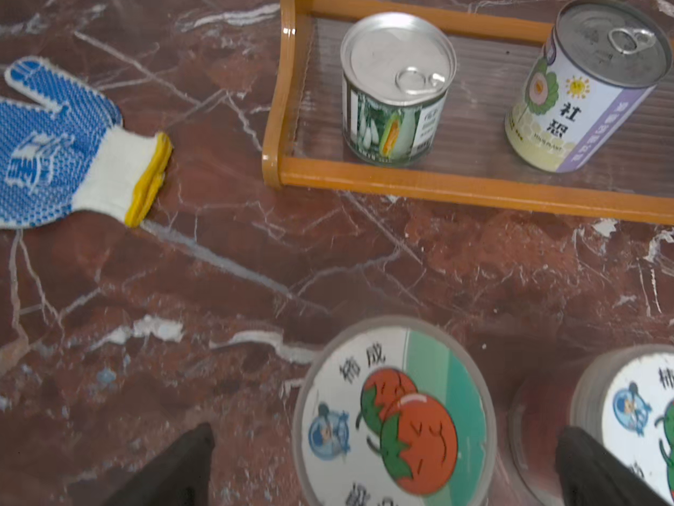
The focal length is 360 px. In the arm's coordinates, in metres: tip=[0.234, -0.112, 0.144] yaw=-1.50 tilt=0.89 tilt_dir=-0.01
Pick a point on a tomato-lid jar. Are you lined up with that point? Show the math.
Tomato-lid jar: pixel (395, 433)
Spot straight below the gripper: (368, 436)
Gap right in the picture ≈ 0.011 m
Gap up in the picture ≈ 0.000 m
Picture right, in the arm's axes = (cos(yaw), sin(yaw)) = (cos(-1.50), sin(-1.50)) = (0.071, -0.997)
Picture up, in the arm's axes = (-sin(yaw), cos(yaw)) = (0.997, 0.071)
Move = gap right × picture right + gap up × picture up = 0.011 × (0.071, -0.997) + 0.000 × (0.997, 0.071) = (0.001, -0.011) m
Goal = tip + move = (0.234, -0.112) + (0.001, -0.011) = (0.235, -0.123) m
Length of the move = √(0.001² + (-0.011)²) = 0.011 m
Lined up (within 0.02 m)? 0.011 < 0.02, so yes
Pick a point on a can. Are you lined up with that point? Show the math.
Can: pixel (607, 54)
Spot straight below the gripper: (368, 436)
Gap right in the picture ≈ 0.144 m
Gap up in the picture ≈ 0.197 m
Picture right, in the arm's axes = (cos(yaw), sin(yaw)) = (cos(-1.50), sin(-1.50)) = (0.071, -0.997)
Picture up, in the arm's axes = (-sin(yaw), cos(yaw)) = (0.997, 0.071)
Move = gap right × picture right + gap up × picture up = 0.144 × (0.071, -0.997) + 0.197 × (0.997, 0.071) = (0.207, -0.130) m
Goal = tip + move = (0.234, -0.112) + (0.207, -0.130) = (0.441, -0.242) m
Length of the move = √(0.207² + (-0.130)²) = 0.244 m
Lined up (within 0.02 m)? 0.244 ≥ 0.02, so no
